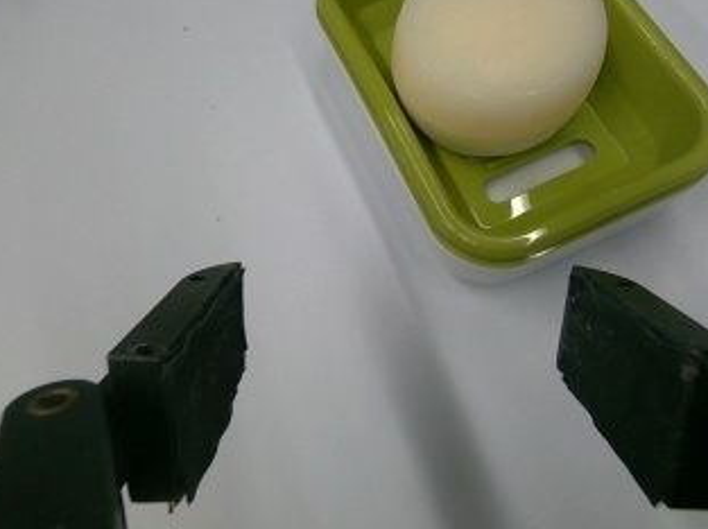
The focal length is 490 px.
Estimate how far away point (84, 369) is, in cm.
17.7
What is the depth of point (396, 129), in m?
0.151
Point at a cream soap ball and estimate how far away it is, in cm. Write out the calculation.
Location: (501, 46)
Endpoints: (392, 71), (598, 71)
Size in the image = 598 − 392 = 206 px
True size ≈ 6.1 cm
Distance from the camera = focal length × true size ÷ size in the image = 490 × 6.1 ÷ 206 = 14.5 cm
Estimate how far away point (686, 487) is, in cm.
6.7
